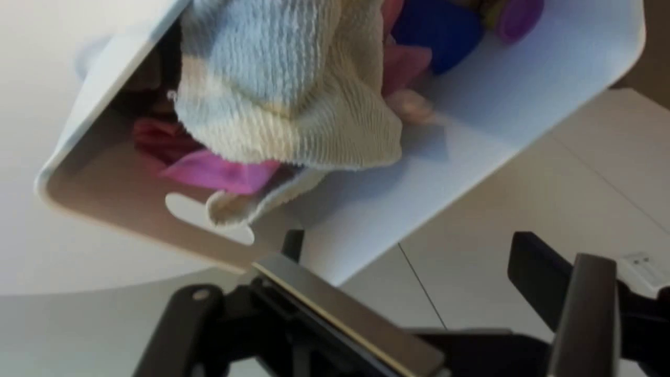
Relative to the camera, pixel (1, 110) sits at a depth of 33.7 cm.
